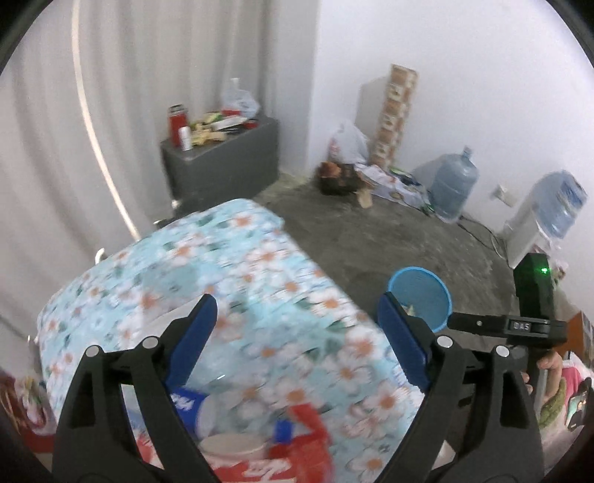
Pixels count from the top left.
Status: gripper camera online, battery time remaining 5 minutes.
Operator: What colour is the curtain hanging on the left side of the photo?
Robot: The curtain is a pale grey.
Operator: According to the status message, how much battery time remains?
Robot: 5 minutes.
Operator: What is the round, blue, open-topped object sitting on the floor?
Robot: A plastic basin.
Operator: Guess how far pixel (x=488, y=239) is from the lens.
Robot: 116.7 cm.
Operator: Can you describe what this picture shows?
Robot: Seen past a black gripper, a room holds a table with a flowered covering, a low cabinet with items on top, and various containers and bags on a dark floor near a white wall.
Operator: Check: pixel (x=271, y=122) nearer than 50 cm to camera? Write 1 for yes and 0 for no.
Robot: 0
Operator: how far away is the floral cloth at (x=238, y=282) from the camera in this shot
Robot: 35.3 cm.
